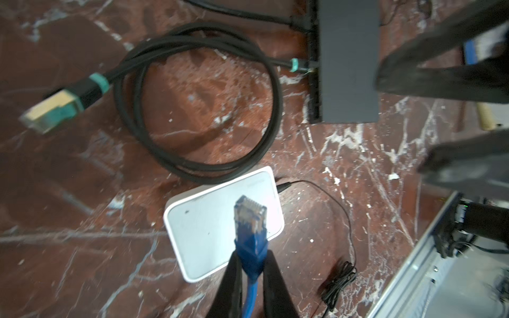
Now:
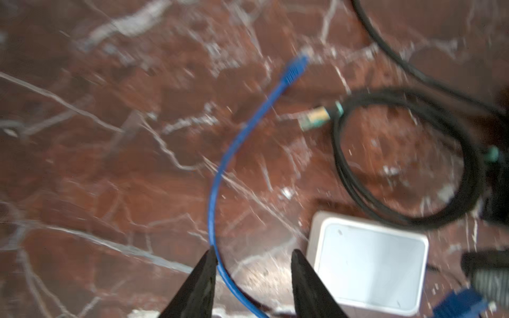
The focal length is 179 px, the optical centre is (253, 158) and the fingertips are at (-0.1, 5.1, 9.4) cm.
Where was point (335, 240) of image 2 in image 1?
[185, 221]
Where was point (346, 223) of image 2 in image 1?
[189, 199]
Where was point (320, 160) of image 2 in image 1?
[137, 144]
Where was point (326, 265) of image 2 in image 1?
[190, 249]
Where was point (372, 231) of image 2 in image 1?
[218, 189]
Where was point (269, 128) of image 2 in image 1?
[35, 141]
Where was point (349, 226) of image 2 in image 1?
[193, 199]
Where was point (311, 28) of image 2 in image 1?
out of view
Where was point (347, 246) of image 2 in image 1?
[200, 218]
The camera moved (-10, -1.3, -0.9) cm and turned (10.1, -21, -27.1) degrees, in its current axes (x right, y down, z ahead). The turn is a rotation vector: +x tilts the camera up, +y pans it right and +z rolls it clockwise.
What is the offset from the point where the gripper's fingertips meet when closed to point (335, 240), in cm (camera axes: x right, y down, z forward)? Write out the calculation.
Same point in image 1: (185, 221)
Lens distortion: small
With the camera's turn undone = (185, 221) rotated by (-10.1, 21, 27.1) degrees = (222, 227)
Shift in x = 222 - 335 = -113 px
Pixels from centre = 222 - 253 = -31 px
Depth = (focal length × move right - pixels from centre × move ahead) / shift = (179 × (-10) - (-31) × (-0.9)) / (-113) = (-1790 - 27.9) / (-113) = -1817.9 / (-113) = 16.1 cm
Right of the camera ≈ 7.4 cm
Down from the camera ≈ 6.9 cm
From the fingertips = (right, down, depth) - fingertips = (7.4, 6.9, 16.1) - (-0.1, 5.1, 9.4) = (7.5, 1.8, 6.7) cm
Would closing now pinch that exact spot? no
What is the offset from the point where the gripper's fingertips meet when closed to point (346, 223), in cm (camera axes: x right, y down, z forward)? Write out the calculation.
Same point in image 1: (189, 199)
Lens distortion: small
With the camera's turn undone = (189, 199) rotated by (-10.1, 21, 27.1) degrees = (236, 210)
Shift in x = 236 - 346 = -110 px
Pixels from centre = 236 - 253 = -17 px
Depth = (focal length × move right - pixels from centre × move ahead) / shift = (179 × (-10) - (-17) × (-0.9)) / (-110) = (-1790 - 15.3) / (-110) = -1805.3 / (-110) = 16.4 cm
Right of the camera ≈ 8.5 cm
Down from the camera ≈ 5.6 cm
From the fingertips = (right, down, depth) - fingertips = (8.5, 5.6, 16.4) - (-0.1, 5.1, 9.4) = (8.6, 0.5, 7.0) cm
Would closing now pinch that exact spot? no
